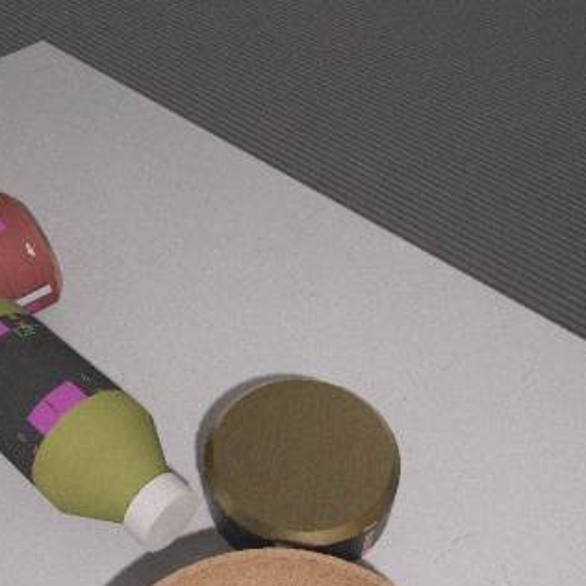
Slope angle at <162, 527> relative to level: 89 degrees
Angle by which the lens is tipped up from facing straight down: 45 degrees
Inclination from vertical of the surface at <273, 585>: 25 degrees
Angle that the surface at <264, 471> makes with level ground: 0 degrees
